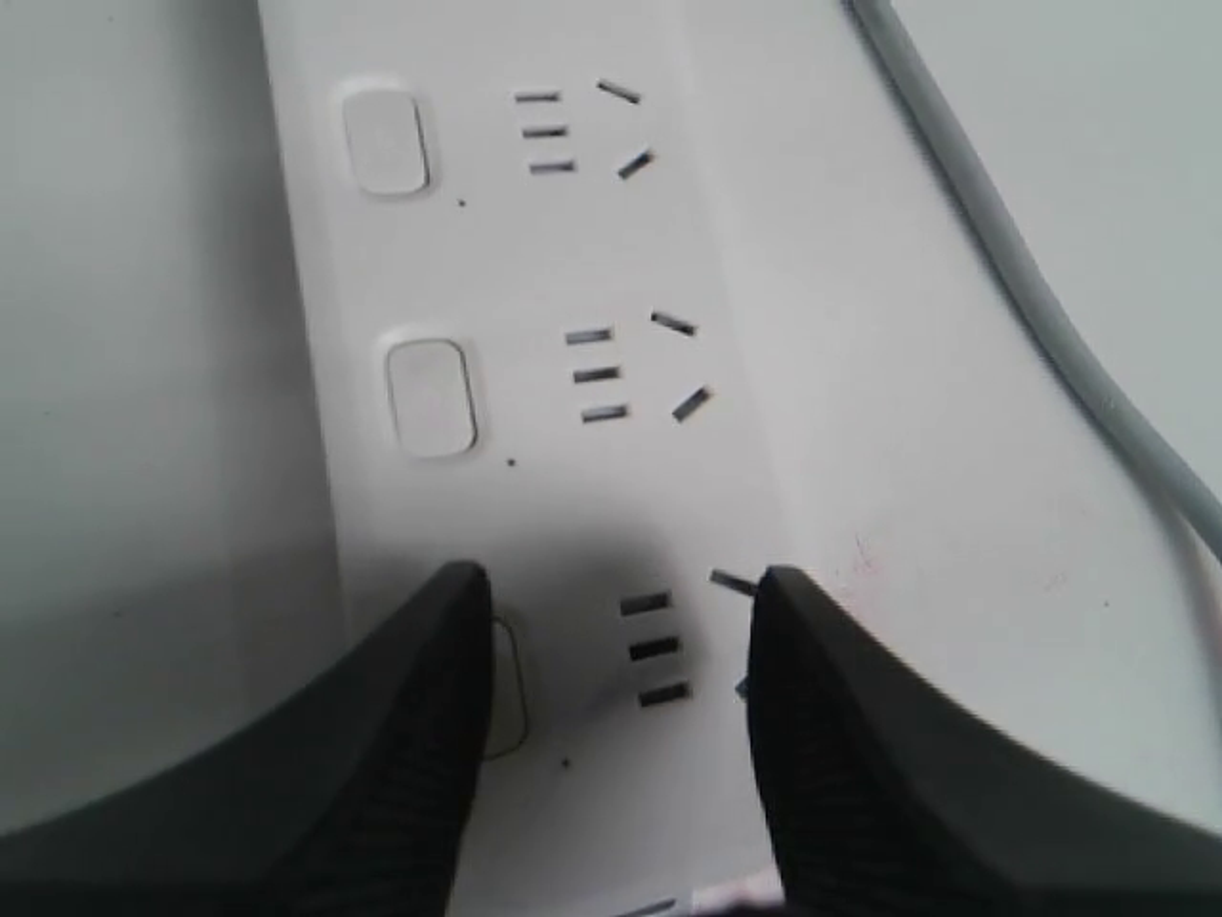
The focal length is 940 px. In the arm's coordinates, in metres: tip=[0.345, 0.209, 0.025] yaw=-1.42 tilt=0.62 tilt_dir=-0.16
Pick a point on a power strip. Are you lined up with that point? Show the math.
Power strip: pixel (575, 480)
Where the gripper would land, going straight down: (596, 677)
Gap right in the picture ≈ -0.004 m
Gap up in the picture ≈ 0.028 m
Picture right, in the arm's axes = (cos(yaw), sin(yaw)) = (cos(-1.42), sin(-1.42)) = (0.150, -0.989)
Picture up, in the arm's axes = (-sin(yaw), cos(yaw)) = (0.989, 0.150)
Move = gap right · picture right + gap up · picture up = -0.004 · (0.150, -0.989) + 0.028 · (0.989, 0.150) = (0.027, 0.008) m
Target = tip + move = (0.345, 0.209) + (0.027, 0.008) = (0.372, 0.217) m
Distance to move = √(0.027² + 0.008²) = 0.028 m
Lined up (within 0.02 m)? 0.028 ≥ 0.02, so no
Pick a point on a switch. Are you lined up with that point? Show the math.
Switch: pixel (506, 694)
Where the gripper would land, going straight down: (596, 677)
Gap right in the picture ≈ -0.012 m
Gap up in the picture ≈ -0.002 m
Picture right, in the arm's axes = (cos(yaw), sin(yaw)) = (cos(-1.42), sin(-1.42)) = (0.150, -0.989)
Picture up, in the arm's axes = (-sin(yaw), cos(yaw)) = (0.989, 0.150)
Move = gap right · picture right + gap up · picture up = -0.012 · (0.150, -0.989) + (-0.002) · (0.989, 0.150) = (-0.004, 0.012) m
Target = tip + move = (0.345, 0.209) + (-0.004, 0.012) = (0.341, 0.221) m
Distance to move = √((-0.004)² + 0.012²) = 0.013 m
Lined up (within 0.02 m)? 0.013 < 0.02, so yes
